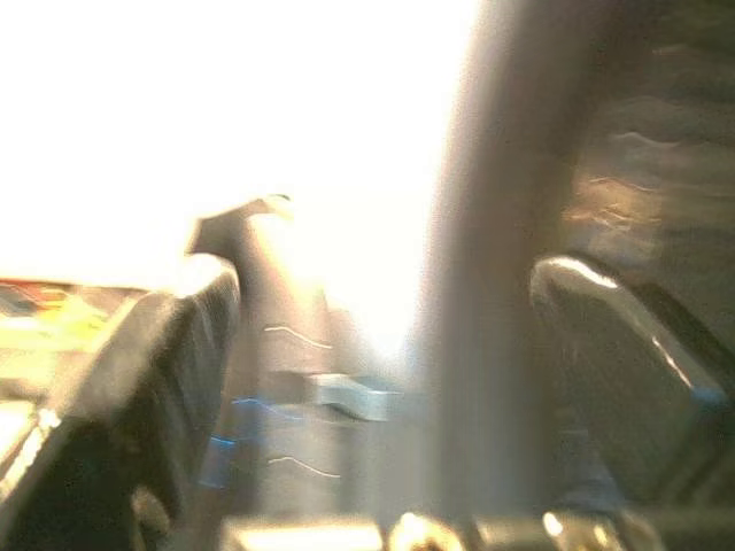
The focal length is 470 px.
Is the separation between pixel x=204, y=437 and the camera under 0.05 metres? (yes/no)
no
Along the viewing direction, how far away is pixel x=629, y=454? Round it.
It's roughly 0.07 metres from the lens.
